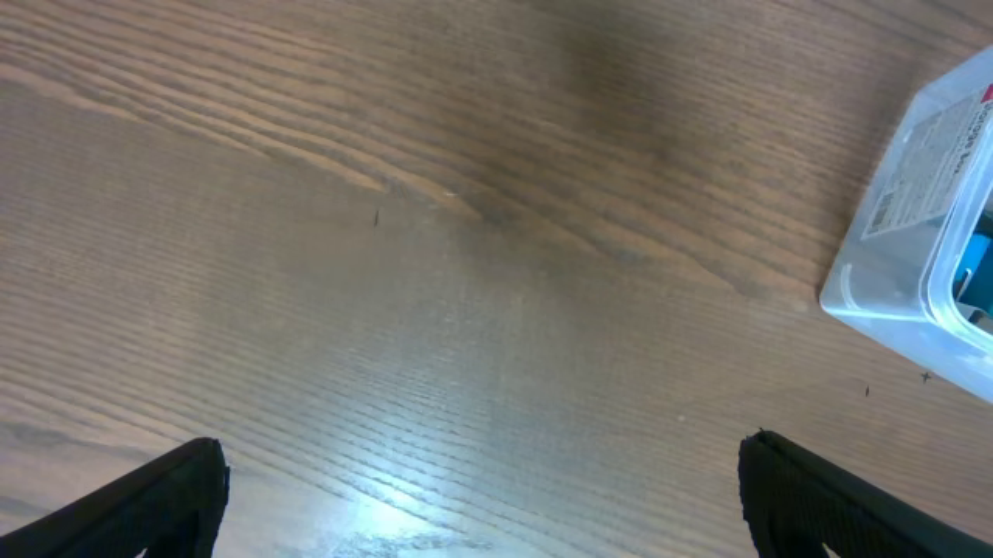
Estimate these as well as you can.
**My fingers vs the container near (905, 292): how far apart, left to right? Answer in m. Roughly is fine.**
Right by 0.19 m.

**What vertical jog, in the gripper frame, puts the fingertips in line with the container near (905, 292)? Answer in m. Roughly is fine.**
Down by 0.04 m.

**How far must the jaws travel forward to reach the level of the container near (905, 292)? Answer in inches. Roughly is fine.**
6 in.

